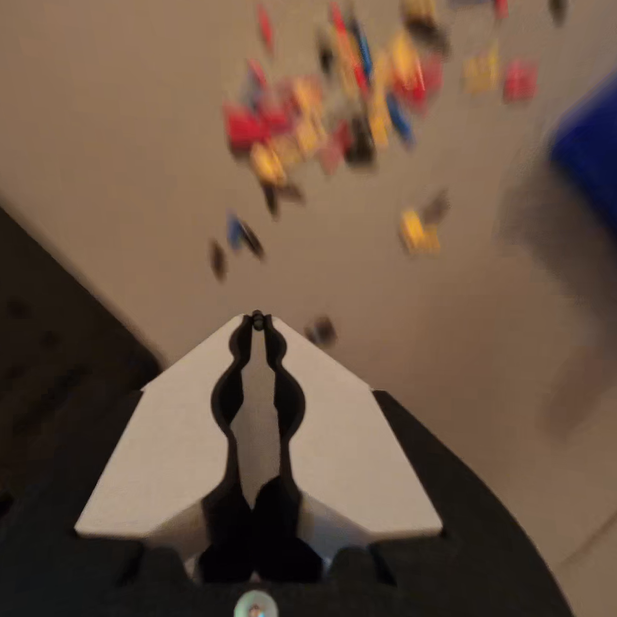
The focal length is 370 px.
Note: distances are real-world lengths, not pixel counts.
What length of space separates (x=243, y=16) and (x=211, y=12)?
1.7cm

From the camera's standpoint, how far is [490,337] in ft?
0.766

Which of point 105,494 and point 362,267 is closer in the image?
point 105,494

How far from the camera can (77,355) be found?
168 millimetres

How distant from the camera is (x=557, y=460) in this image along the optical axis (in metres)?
0.236

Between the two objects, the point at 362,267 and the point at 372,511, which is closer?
the point at 372,511

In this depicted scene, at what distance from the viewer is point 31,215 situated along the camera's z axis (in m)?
0.186

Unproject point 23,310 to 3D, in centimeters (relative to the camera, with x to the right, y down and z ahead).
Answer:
(-13.8, 0.2, 16.4)

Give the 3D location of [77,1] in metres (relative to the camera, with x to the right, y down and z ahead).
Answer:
(-0.120, -0.153, 0.199)

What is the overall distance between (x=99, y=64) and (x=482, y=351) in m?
0.261

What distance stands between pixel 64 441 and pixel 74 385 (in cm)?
2.9

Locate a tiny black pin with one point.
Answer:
[258, 320]

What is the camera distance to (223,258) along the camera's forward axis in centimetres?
20.5

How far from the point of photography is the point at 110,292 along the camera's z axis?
0.191 m

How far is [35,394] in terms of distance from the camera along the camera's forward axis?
162mm

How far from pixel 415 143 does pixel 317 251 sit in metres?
0.081

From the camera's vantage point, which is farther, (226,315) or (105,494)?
(226,315)

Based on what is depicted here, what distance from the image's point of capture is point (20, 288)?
16.5 cm
